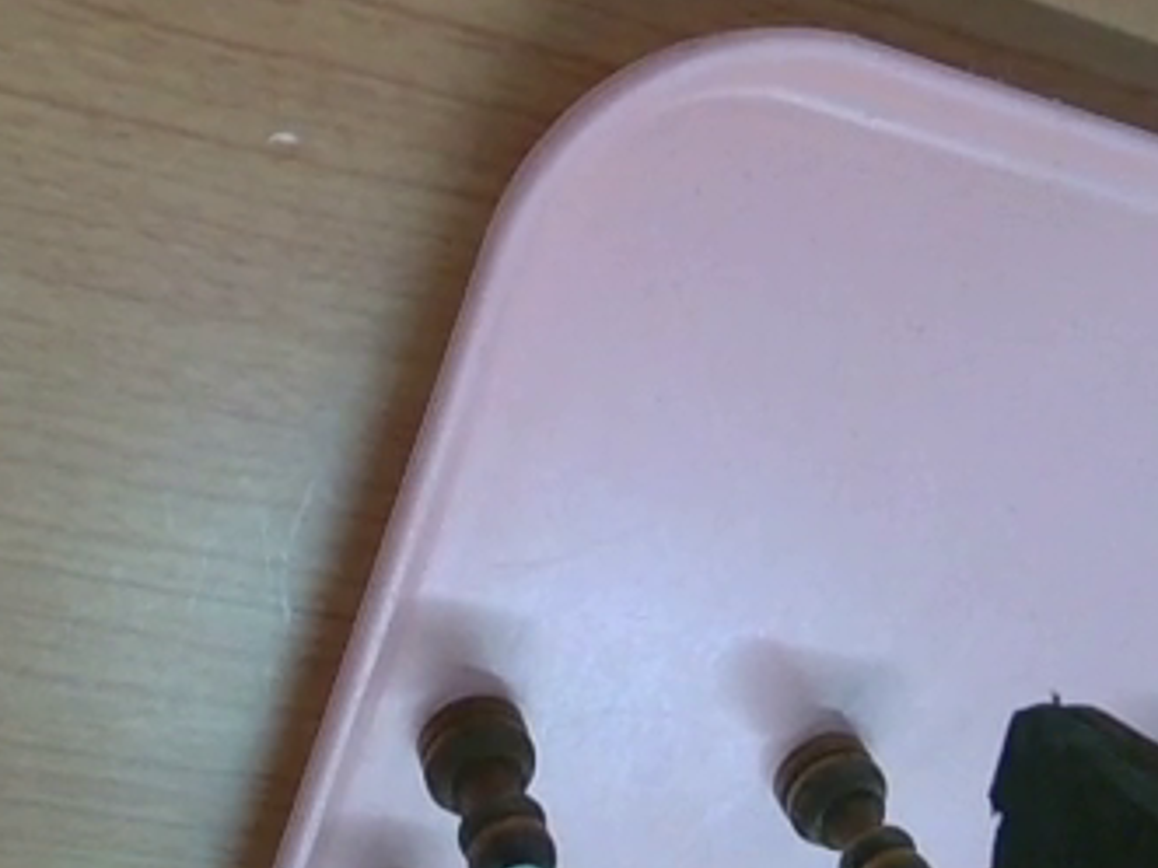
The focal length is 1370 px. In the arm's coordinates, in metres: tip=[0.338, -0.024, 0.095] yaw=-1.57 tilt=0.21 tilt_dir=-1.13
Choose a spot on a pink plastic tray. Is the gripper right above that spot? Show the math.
Pink plastic tray: at (907, 397)
Where the gripper would land: (297, 353)
Error right in the image ~ 0.083 m
Error up in the image ~ -0.012 m
Image right, in the arm's axes = (cos(yaw), sin(yaw)) = (cos(-1.57), sin(-1.57)) = (0.001, -1.000)
Image up, in the arm's axes = (-sin(yaw), cos(yaw)) = (1.000, 0.001)
Move = error right * image right + error up * image up = 0.083 * (0.001, -1.000) + (-0.012) * (1.000, 0.001) = (-0.012, -0.083) m
Goal = tip + move = (0.338, -0.024) + (-0.012, -0.083) = (0.326, -0.107) m
Length of the move = sqrt((-0.012)**2 + (-0.083)**2) = 0.084 m
Lined up (within 0.02 m)? 0.084 >= 0.02, so no
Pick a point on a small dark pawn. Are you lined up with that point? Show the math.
Small dark pawn: at (474, 747)
Where the gripper would land: (297, 353)
Error right in the image ~ 0.021 m
Error up in the image ~ -0.055 m
Image right, in the arm's axes = (cos(yaw), sin(yaw)) = (cos(-1.57), sin(-1.57)) = (0.001, -1.000)
Image up, in the arm's axes = (-sin(yaw), cos(yaw)) = (1.000, 0.001)
Move = error right * image right + error up * image up = 0.021 * (0.001, -1.000) + (-0.055) * (1.000, 0.001) = (-0.055, -0.021) m
Goal = tip + move = (0.338, -0.024) + (-0.055, -0.021) = (0.283, -0.045) m
Length of the move = sqrt((-0.055)**2 + (-0.021)**2) = 0.059 m
Lined up (within 0.02 m)? 0.059 >= 0.02, so no
